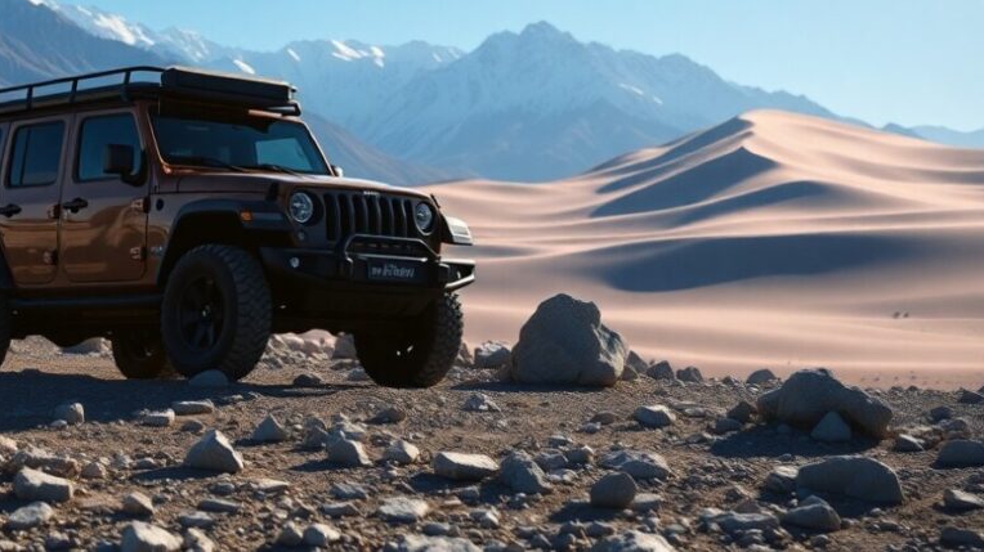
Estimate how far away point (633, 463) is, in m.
7.121
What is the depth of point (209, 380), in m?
9.398
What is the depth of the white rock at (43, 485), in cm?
601.6
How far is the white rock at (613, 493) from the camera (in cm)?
632.4
